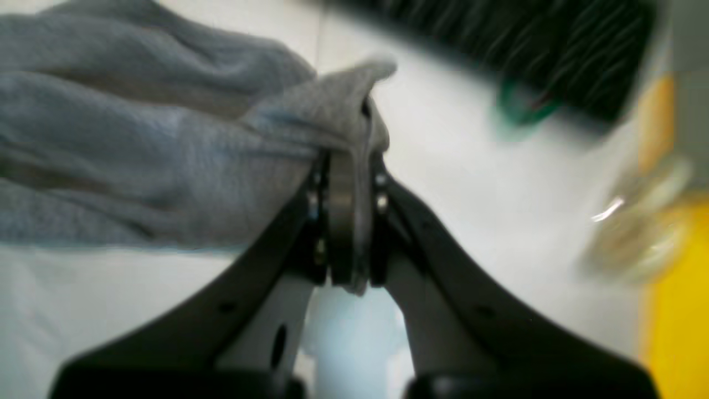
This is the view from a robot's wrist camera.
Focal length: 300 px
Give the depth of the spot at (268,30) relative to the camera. Roughly 29.2 centimeters.
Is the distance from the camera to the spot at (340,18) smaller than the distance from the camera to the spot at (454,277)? No
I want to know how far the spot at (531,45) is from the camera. The spot at (531,45) sits about 29.2 centimeters away.
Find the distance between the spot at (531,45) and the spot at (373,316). Straight line: 30.3 centimeters.
